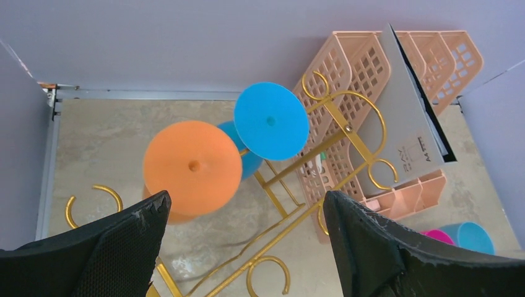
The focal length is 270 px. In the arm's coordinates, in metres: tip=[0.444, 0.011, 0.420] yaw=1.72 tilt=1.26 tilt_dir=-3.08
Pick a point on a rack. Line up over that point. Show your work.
Rack: pixel (348, 129)
Spot straight below the gripper: (204, 248)
Error right in the picture ≈ 0.117 m
Error up in the picture ≈ 0.097 m
Picture right, in the arm's axes = (cos(yaw), sin(yaw)) = (cos(1.72), sin(1.72)) = (-0.149, 0.989)
Picture up, in the arm's axes = (-sin(yaw), cos(yaw)) = (-0.989, -0.149)
Move = error right × picture right + error up × picture up = 0.117 × (-0.149, 0.989) + 0.097 × (-0.989, -0.149) = (-0.113, 0.101) m
Goal = tip + move = (0.444, 0.011) + (-0.113, 0.101) = (0.331, 0.112) m
Length of the move = √((-0.113)² + 0.101²) = 0.152 m
Lined up to begin with (within 0.02 m)? 0.152 ≥ 0.02, so no
